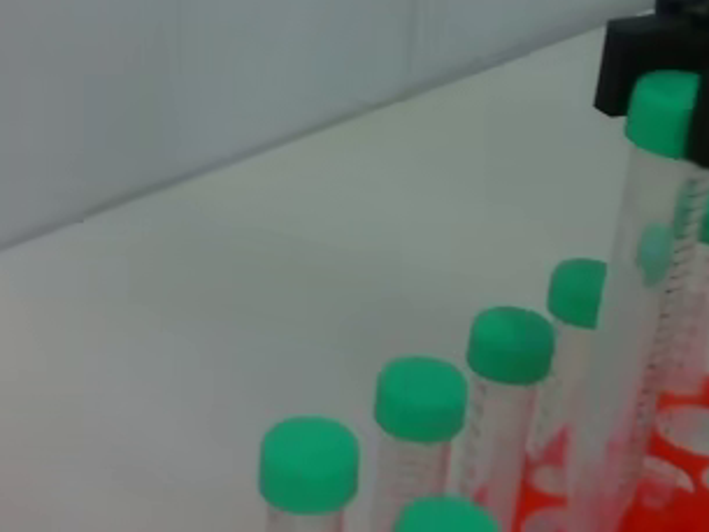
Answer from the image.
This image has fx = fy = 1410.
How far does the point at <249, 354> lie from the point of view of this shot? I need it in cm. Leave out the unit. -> 54.9
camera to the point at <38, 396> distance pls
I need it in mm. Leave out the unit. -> 512
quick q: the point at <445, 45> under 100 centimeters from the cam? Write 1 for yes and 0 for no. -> 1
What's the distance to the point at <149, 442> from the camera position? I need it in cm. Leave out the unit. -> 49.5
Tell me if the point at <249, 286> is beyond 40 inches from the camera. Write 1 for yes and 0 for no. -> 0
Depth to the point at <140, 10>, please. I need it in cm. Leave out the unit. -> 61.7
